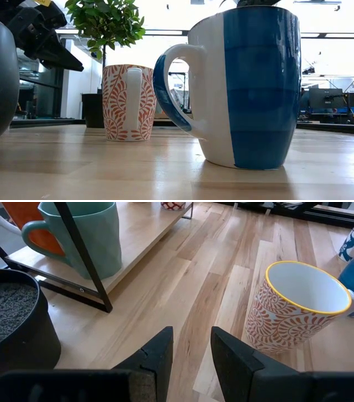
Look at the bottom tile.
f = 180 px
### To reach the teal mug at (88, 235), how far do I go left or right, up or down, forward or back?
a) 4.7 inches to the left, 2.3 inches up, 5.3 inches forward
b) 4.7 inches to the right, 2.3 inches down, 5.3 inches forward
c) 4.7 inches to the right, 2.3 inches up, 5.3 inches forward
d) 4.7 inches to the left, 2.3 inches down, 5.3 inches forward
a

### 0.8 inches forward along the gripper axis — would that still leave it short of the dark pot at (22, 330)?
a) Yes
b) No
a

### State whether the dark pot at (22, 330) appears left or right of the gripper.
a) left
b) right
a

